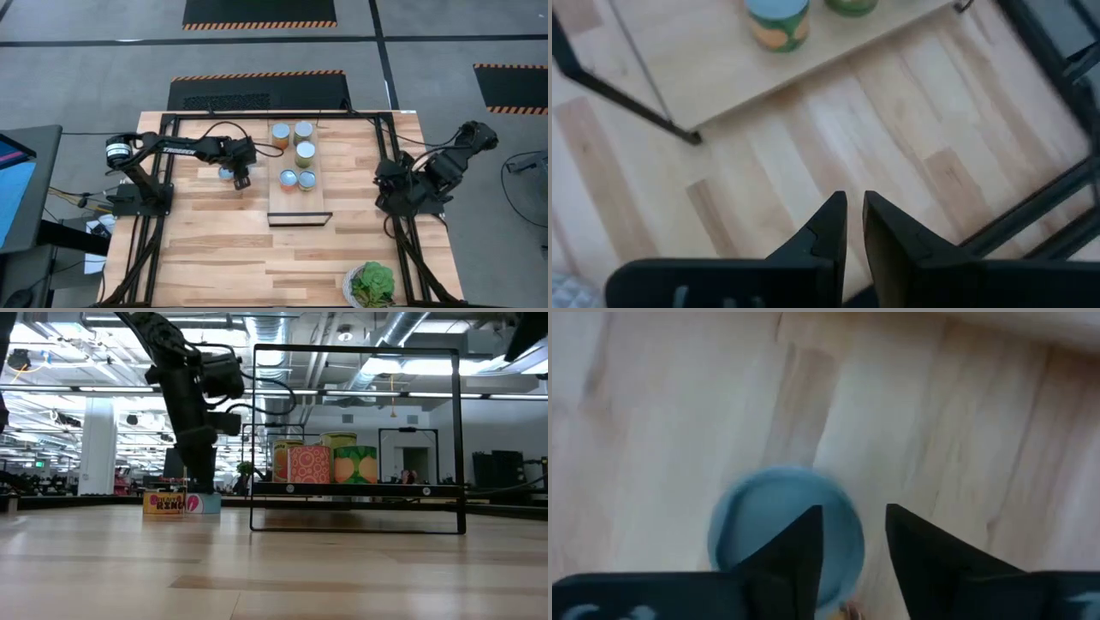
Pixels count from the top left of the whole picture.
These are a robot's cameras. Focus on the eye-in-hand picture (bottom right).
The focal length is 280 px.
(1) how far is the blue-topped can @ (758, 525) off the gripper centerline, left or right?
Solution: 0.043 metres left
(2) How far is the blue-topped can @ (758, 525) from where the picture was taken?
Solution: Around 0.129 metres
